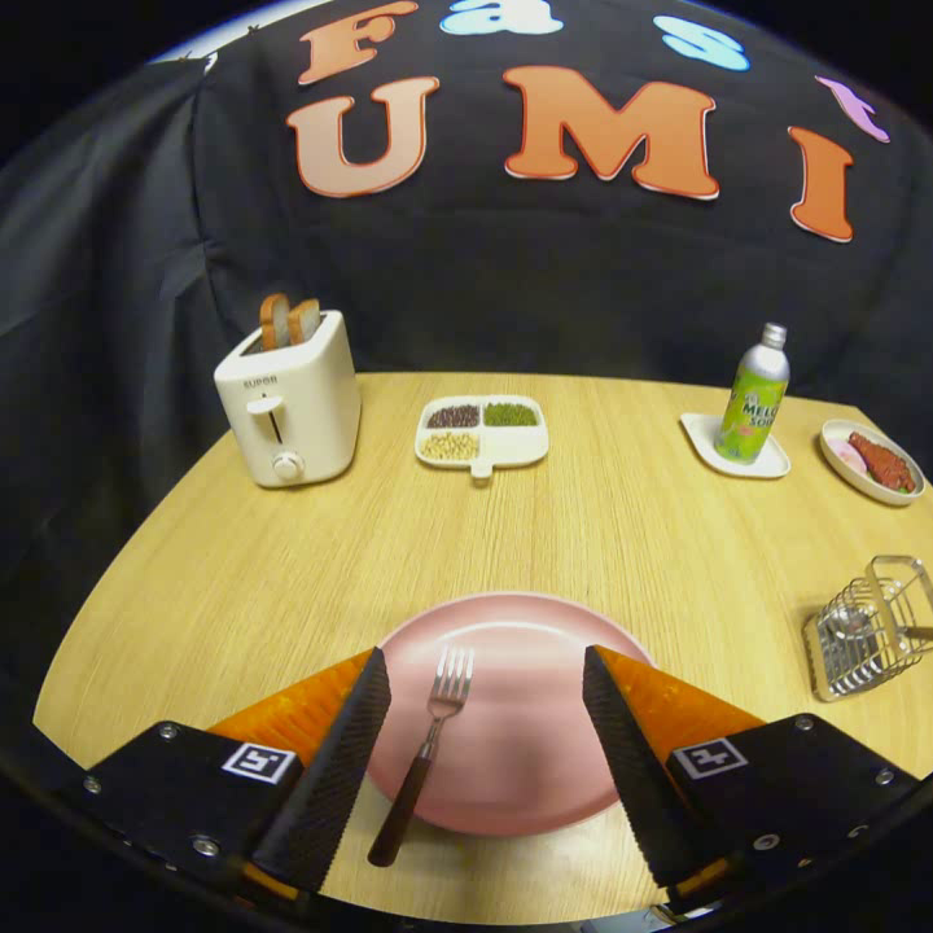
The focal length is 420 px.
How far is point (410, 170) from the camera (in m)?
0.508
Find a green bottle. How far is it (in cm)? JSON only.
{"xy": [761, 377], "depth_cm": 38.9}
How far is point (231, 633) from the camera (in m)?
0.293
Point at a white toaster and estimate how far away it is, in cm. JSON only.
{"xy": [288, 386], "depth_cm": 36.6}
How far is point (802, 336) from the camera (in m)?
0.590
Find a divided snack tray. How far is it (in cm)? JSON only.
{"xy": [512, 445], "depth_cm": 49.3}
